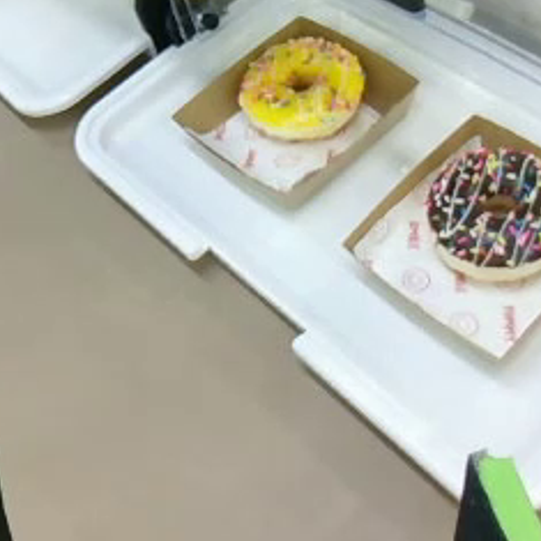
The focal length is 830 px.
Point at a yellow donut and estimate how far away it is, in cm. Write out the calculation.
Pixel: (305, 86)
Endpoints: (244, 78), (360, 101)
Size in the image = √((360 − 244)² + (101 − 78)²) = 118 px
Real size ≈ 9.0 cm
Distance from the camera = focal length × real size / size in the image = 830 × 9.0 / 118 = 63.3 cm
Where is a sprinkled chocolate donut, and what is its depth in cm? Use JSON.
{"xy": [498, 203], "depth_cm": 49.9}
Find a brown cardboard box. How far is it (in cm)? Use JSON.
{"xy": [392, 86], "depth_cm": 60.1}
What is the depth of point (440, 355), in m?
0.487
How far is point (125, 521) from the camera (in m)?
0.492
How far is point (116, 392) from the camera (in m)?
0.547
